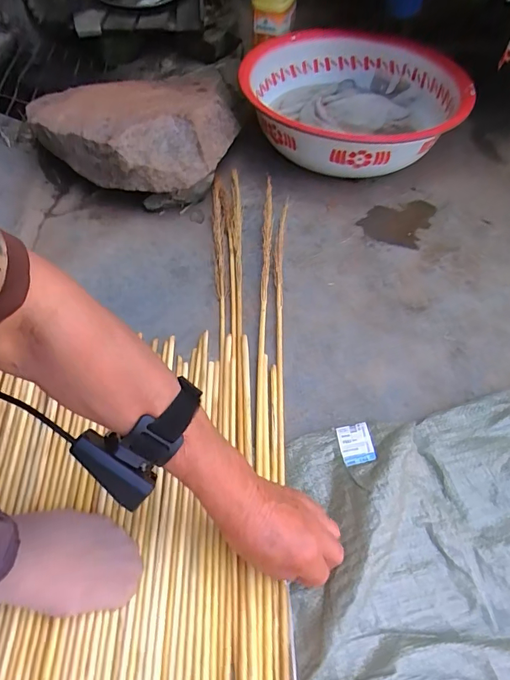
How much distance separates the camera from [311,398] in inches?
20.24

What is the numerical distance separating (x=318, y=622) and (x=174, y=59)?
3.810 ft

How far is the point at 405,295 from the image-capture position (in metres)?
0.61

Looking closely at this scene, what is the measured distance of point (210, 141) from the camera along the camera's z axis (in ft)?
2.19

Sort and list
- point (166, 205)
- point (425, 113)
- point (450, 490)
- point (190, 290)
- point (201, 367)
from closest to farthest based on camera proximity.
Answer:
point (450, 490) → point (201, 367) → point (190, 290) → point (166, 205) → point (425, 113)

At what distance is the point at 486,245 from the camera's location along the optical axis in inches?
27.03

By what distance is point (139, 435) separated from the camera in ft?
0.97

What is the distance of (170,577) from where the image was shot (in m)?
0.40

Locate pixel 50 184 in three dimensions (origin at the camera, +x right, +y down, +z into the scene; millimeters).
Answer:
(-357, -271, 740)

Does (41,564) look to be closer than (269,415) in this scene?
Yes

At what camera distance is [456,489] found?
1.440 ft

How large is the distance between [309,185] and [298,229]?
11.9cm

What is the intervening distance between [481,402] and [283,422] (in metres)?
0.23

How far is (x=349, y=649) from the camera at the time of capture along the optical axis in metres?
0.37

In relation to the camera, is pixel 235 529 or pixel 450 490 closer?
pixel 235 529

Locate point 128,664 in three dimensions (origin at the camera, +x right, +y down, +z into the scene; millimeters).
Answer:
(-107, 274, 358)

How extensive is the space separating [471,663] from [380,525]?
0.13 meters

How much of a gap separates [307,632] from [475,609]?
0.502ft

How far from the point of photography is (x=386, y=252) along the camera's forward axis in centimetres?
66.6

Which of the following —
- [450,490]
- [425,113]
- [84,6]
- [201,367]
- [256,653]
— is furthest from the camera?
[84,6]

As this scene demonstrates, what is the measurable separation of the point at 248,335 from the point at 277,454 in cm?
16.0

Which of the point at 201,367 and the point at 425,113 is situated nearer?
the point at 201,367

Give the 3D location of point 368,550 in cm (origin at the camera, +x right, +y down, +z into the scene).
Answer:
(10.3, 19.0, 38.5)
